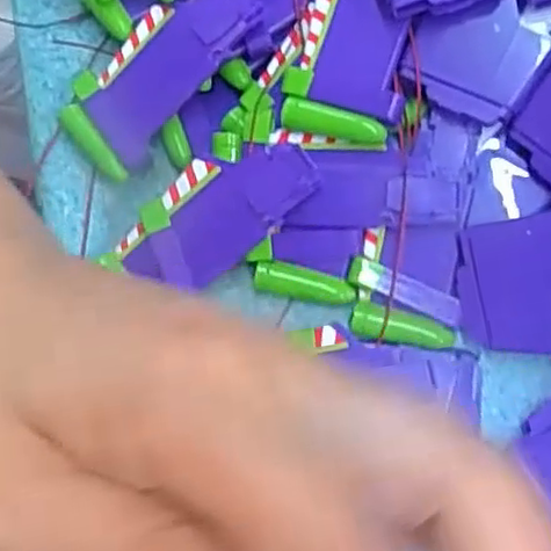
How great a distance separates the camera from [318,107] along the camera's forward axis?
0.877 ft

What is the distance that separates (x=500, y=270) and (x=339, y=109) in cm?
8.1

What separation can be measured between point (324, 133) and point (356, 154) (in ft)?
0.050

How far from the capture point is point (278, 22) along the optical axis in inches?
11.31

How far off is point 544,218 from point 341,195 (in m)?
0.072

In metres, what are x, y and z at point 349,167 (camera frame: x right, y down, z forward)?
(0.028, -0.040, 0.275)

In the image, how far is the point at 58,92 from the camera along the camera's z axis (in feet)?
1.038

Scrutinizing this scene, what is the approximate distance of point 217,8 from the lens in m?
0.278

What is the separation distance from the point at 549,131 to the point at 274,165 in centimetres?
9.9

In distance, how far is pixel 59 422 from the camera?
0.419 feet

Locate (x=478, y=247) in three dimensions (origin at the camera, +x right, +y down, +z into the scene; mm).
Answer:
(73, -10, 265)

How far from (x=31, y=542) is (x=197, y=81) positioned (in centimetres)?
19.4

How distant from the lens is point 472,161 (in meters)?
0.276

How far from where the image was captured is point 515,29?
0.851 ft

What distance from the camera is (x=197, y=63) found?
0.928 ft

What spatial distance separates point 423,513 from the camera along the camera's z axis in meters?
0.138

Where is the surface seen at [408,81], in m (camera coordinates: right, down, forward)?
(0.049, -0.072, 0.272)
